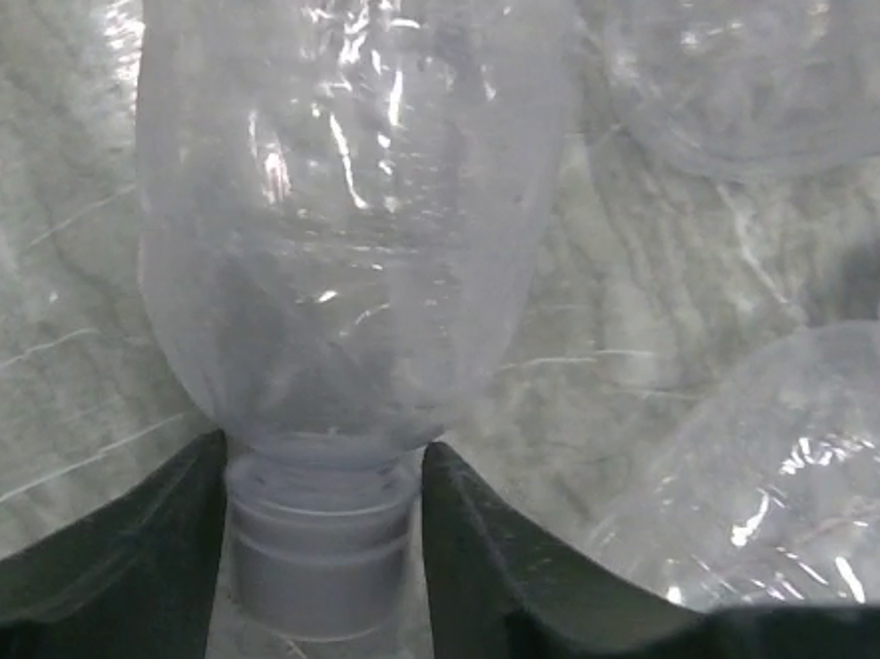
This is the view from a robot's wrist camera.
[request] Which side of the photo, bottom or top, should a crop start from so that the cap at [321, 538] disappears before the bottle at [355, 104]?
(A) top
(B) bottom
[reply] B
[request] If objects were handed over in order from the top of the image to the bottom, which of the bottle at [355, 104] or the cap at [321, 538] would be handed over first?
(A) the bottle
(B) the cap
[reply] A
